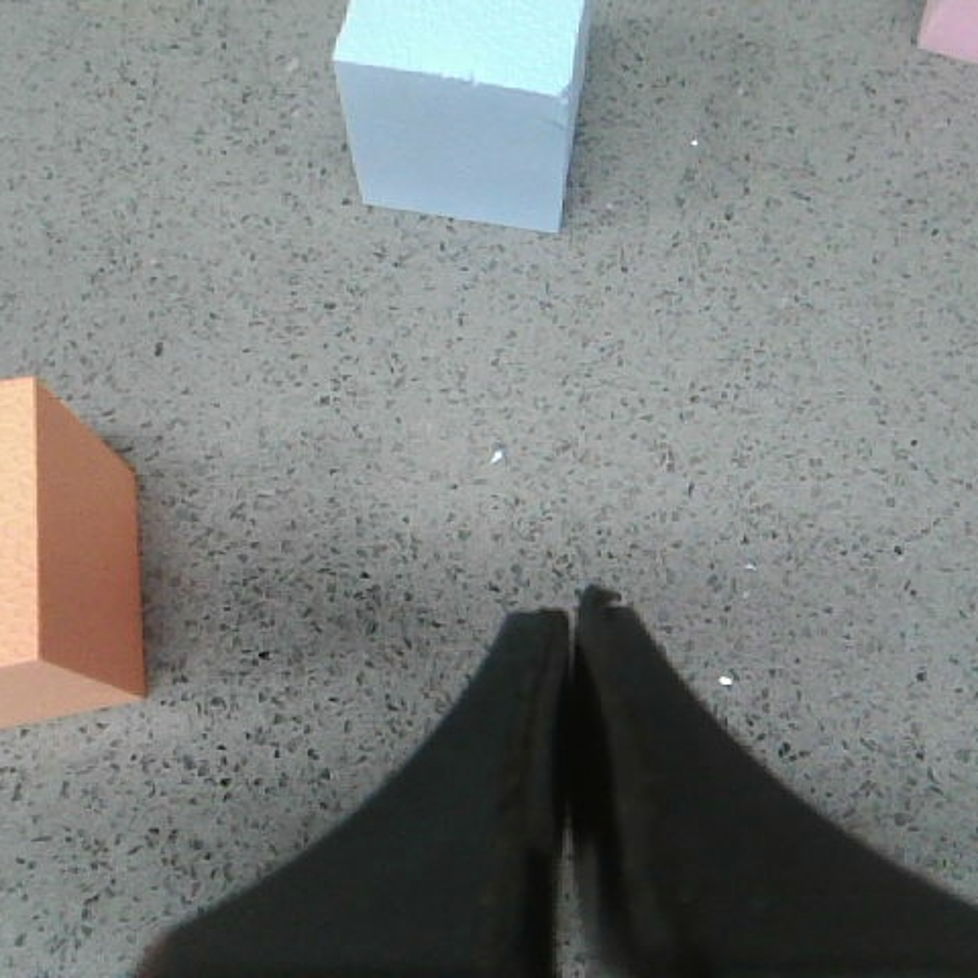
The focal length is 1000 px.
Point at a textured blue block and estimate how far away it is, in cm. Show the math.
Pixel: (461, 90)
Edges: (341, 94), (576, 116)
Size in the image = √((576 - 341)² + (116 - 94)²) = 236 px
True size ≈ 6.0 cm
Depth = focal length × true size / size in the image = 1000 × 6.0 / 236 = 25.4 cm
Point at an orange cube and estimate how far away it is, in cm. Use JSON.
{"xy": [27, 504], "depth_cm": 20.0}
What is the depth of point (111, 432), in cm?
27.0
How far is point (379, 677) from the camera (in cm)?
25.0
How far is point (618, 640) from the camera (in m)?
0.108
